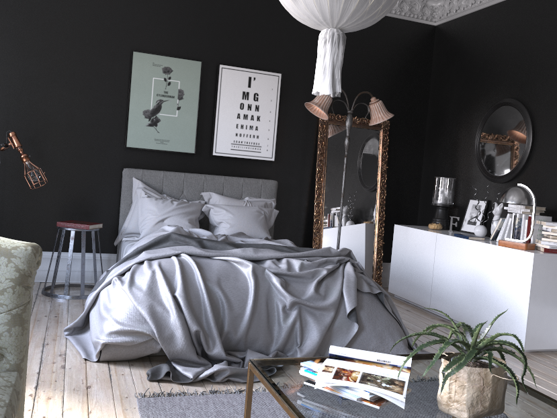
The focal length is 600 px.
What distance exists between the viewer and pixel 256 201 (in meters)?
6.97

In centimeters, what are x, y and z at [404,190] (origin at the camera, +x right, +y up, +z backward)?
(169, 25, -789)

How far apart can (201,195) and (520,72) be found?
3743 mm

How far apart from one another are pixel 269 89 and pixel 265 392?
4277 mm

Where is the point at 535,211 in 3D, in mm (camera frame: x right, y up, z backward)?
(2306, -21, -5263)

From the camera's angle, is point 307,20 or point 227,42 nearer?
point 307,20

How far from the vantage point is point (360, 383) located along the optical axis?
208cm

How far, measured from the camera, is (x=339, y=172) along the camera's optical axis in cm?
747

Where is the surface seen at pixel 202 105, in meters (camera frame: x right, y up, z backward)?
(-0.88, 1.21, -6.95)

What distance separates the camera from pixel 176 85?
22.3ft

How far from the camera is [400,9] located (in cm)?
760

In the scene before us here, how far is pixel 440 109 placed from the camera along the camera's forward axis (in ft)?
25.0

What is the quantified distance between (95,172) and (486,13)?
190 inches

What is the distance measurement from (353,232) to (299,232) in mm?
689

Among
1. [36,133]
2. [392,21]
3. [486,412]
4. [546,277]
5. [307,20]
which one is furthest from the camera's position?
[392,21]

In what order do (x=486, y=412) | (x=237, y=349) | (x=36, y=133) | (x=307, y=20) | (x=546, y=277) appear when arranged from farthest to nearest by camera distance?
1. (x=36, y=133)
2. (x=546, y=277)
3. (x=237, y=349)
4. (x=307, y=20)
5. (x=486, y=412)

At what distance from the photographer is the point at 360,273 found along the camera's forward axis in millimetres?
4990

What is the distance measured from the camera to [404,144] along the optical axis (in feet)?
25.7

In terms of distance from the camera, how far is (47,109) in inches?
253

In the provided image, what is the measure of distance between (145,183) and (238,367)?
3.12 metres

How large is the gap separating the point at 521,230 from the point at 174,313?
343 cm

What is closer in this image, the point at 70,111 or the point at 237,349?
the point at 237,349
